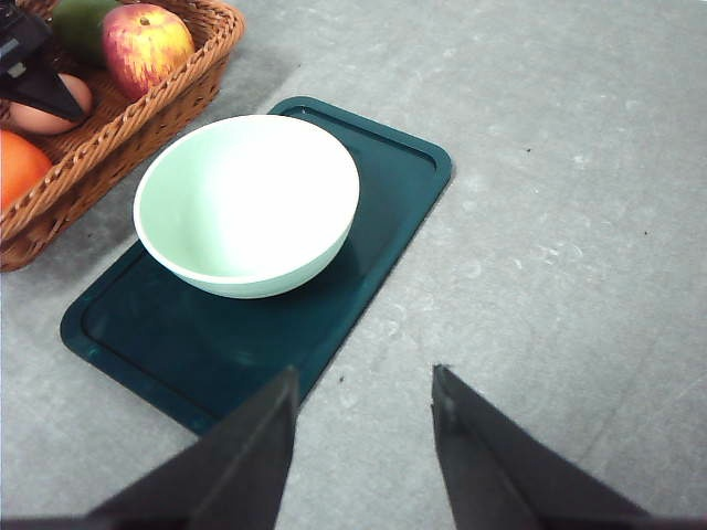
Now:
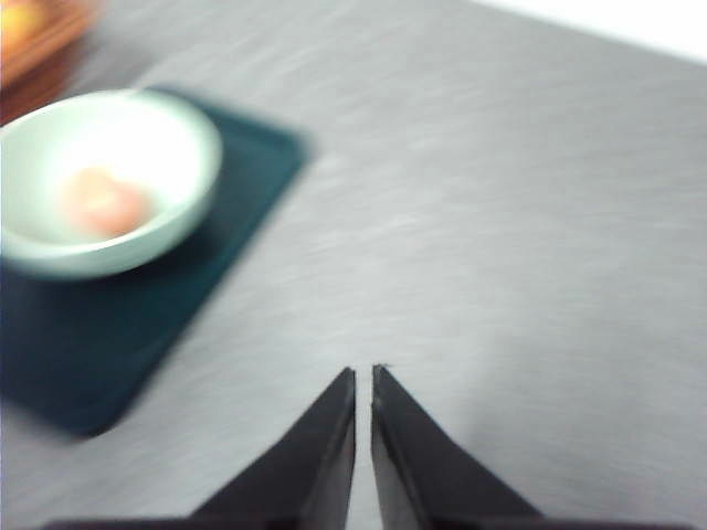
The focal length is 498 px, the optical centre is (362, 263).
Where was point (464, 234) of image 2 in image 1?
[628, 271]
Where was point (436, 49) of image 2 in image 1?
[598, 47]
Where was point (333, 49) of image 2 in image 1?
[481, 49]
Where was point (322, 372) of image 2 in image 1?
hidden
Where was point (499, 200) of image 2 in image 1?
[671, 232]
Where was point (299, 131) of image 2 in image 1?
[443, 145]
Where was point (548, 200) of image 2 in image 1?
out of view
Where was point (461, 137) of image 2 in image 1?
[626, 154]
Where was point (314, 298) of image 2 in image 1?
[458, 333]
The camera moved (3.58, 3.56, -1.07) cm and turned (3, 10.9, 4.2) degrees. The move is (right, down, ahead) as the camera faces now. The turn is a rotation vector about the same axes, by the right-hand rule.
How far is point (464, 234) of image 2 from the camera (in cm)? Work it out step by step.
Same point in image 1: (628, 271)
Lens distortion: small
Without the rotation = (628, 271) rotated by (-3, -10.9, -4.2) degrees = (517, 281)
Disparity in x = 517 - 464 = 53 px
Pixels from centre = 517 - 362 = 155 px
Depth = (focal length * move right - pixels from centre * move ahead) / disparity = (498 * 3.58 - 155 * (-1.07)) / 53 = (1782.84 - (-165.85)) / 53 = 1948.69 / 53 = 36.8 cm
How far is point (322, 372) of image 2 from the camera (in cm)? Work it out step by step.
Same point in image 1: hidden, so can't triangulate
Depth by eye ~ 30.0 cm
